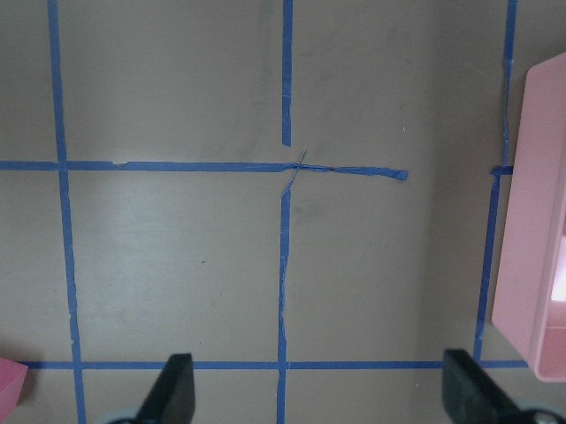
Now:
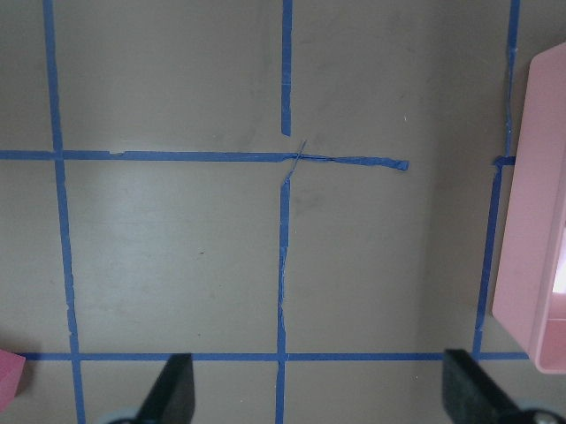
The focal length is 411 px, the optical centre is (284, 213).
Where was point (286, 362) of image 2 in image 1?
[287, 371]
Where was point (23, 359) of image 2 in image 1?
[25, 367]
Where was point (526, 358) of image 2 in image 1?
[526, 366]
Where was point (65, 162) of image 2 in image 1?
[69, 172]
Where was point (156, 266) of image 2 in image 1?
[158, 275]
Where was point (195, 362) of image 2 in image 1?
[196, 370]
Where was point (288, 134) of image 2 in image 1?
[289, 145]
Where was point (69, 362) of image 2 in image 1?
[71, 371]
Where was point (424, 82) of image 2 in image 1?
[422, 93]
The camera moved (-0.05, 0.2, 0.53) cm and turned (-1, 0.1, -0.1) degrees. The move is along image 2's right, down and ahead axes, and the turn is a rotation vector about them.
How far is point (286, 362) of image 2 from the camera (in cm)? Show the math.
In image 1: (287, 371)
Lens distortion: small
With the camera's turn undone = (287, 371) rotated by (1, -0.1, 0.1) degrees = (286, 363)
Parallax in y = 363 − 362 = 1 px, too small to triangulate
Depth by eye ≈ 49.0 cm
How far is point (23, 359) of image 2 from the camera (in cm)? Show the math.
In image 1: (25, 367)
Lens distortion: small
With the camera's turn undone = (25, 367) rotated by (1, -0.1, 0.1) degrees = (25, 359)
Parallax in x = 25 − 23 = 2 px, too small to triangulate
Depth by eye ≈ 47.6 cm
